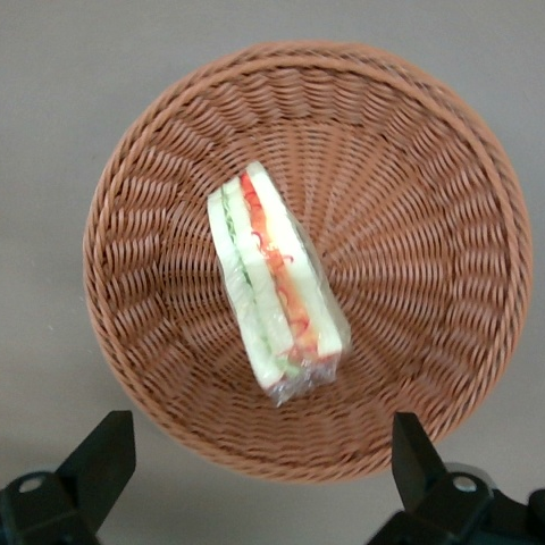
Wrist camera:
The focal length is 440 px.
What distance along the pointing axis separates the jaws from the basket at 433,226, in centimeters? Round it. 17 centimeters
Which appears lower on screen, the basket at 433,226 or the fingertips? the fingertips
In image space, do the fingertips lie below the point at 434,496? no
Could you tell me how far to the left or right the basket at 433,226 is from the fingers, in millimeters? right 111 millimeters
